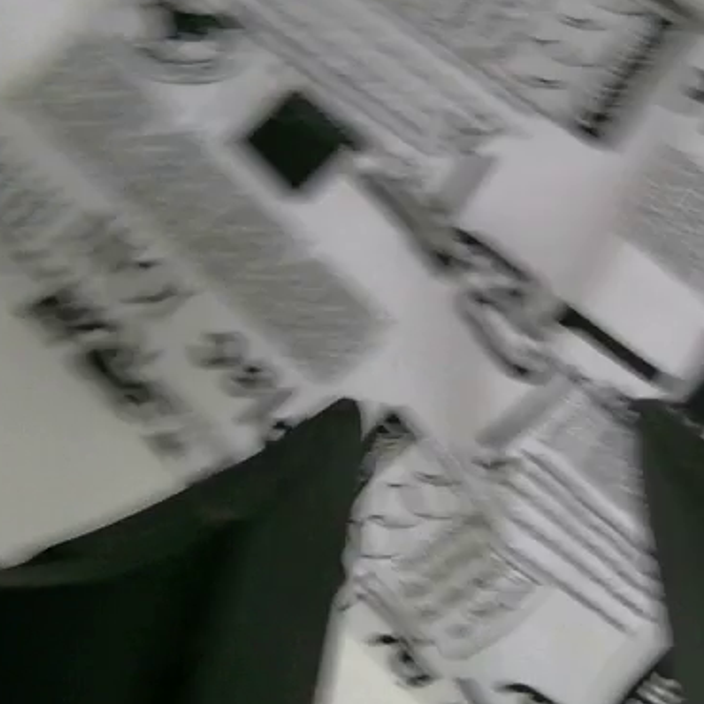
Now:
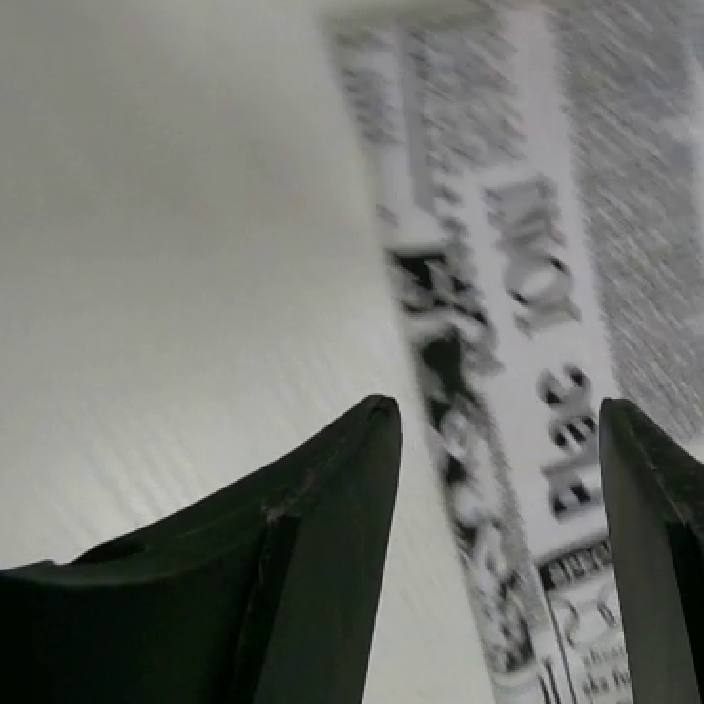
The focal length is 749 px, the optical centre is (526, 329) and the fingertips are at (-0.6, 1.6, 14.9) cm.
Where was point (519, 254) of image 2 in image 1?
[112, 270]
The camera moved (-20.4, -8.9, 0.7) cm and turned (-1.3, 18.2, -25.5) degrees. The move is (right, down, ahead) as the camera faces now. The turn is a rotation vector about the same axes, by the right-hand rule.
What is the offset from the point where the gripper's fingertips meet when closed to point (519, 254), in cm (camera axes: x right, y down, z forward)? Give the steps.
Same point in image 1: (112, 270)
Lens distortion: small
Corrected for the turn = (112, 270) rotated by (1.3, -18.2, 25.5) degrees = (-176, -47)
Parallax in x = -176 - 519 = -695 px
Pixels from centre = -176 - 526 = -702 px
Depth = (focal length * move right - pixels from centre * move ahead) / parallax = (749 * (-20.4) - (-702) * 0.7) / (-695) = (-15279.6 - (-491.4)) / (-695) = -14788.2 / (-695) = 21.3 cm
Right of the camera = (x - centre x) * depth / focal length = (519 - 526) * 21.3 / 749 = -0.2 cm
Down from the camera = (y - centre y) * depth / focal length = (254 - 329) * 21.3 / 749 = -2.1 cm
From the fingertips = (right, down, depth) - fingertips = (-0.2, -2.1, 21.3) - (-0.6, 1.6, 14.9) = (0.4, -3.7, 6.4) cm
Between the fingers? no
